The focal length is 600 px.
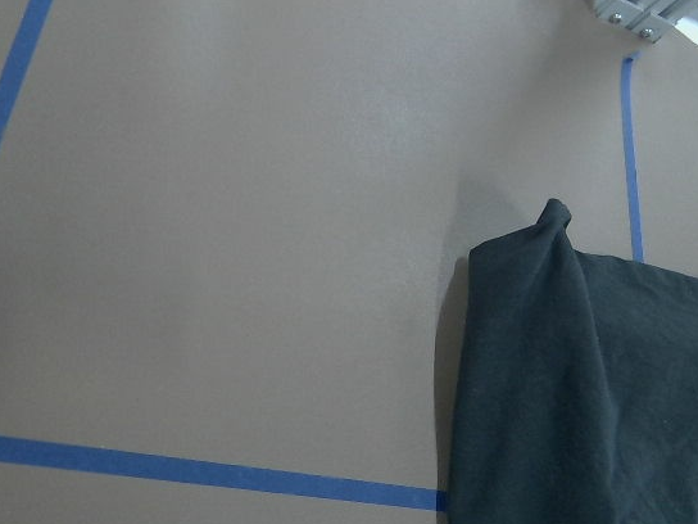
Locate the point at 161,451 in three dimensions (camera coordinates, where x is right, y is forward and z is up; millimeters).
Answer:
(-83, 264, -84)

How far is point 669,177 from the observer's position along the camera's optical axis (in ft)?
1.504

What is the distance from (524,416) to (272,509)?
0.143 metres

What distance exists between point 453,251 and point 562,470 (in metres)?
0.135

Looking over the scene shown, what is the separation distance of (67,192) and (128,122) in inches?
1.93

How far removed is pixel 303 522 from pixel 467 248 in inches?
7.17

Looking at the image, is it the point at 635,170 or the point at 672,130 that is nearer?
the point at 635,170

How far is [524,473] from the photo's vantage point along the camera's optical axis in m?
0.315

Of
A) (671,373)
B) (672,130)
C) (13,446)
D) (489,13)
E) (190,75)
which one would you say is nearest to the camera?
(13,446)

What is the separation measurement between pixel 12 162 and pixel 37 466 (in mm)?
138

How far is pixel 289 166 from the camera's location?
334 mm

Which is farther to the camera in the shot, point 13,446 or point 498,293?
point 498,293

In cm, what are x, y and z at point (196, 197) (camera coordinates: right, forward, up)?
(-7.8, 30.7, 3.3)

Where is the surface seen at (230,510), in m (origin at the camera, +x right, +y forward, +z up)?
(-0.053, 0.267, -0.112)

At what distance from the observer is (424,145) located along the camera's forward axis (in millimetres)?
376

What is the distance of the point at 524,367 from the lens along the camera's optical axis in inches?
13.04

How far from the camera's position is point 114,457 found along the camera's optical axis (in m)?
0.256

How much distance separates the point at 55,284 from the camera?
268mm

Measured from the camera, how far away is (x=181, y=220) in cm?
30.0

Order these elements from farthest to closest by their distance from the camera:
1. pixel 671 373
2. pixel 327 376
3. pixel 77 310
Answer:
1. pixel 671 373
2. pixel 327 376
3. pixel 77 310

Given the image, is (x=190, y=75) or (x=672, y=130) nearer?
(x=190, y=75)

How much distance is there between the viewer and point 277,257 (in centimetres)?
31.4

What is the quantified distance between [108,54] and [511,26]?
285 mm
